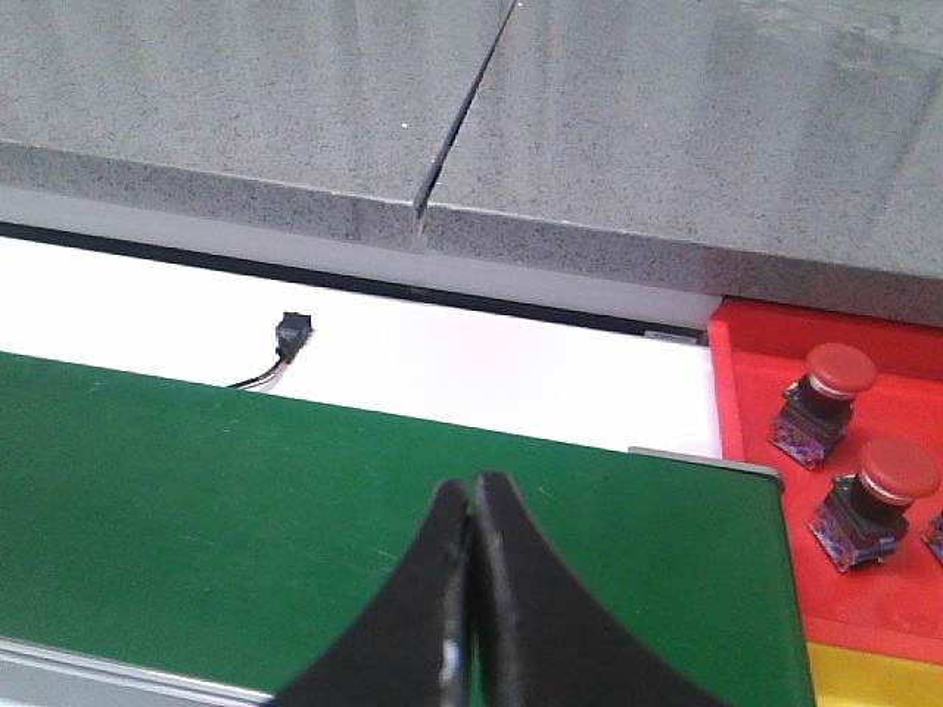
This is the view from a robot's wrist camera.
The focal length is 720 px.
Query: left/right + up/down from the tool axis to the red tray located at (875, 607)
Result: Go 21.3 centimeters to the right and 20.1 centimeters down.
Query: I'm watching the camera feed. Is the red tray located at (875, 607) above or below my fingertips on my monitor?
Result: In the photo, the red tray located at (875, 607) is below the fingertips.
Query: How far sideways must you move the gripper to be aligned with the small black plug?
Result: Best guess: 12.9 centimeters to the left.
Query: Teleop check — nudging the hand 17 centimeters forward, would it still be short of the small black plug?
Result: yes
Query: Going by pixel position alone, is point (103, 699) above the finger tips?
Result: No.
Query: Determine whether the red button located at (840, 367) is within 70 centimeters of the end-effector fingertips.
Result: yes
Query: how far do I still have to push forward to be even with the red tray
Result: Approximately 21.8 centimeters.
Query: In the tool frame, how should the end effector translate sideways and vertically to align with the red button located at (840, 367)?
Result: The sideways and vertical offset from the gripper's axis to the red button located at (840, 367) is 20.8 centimeters to the right and 9.2 centimeters down.
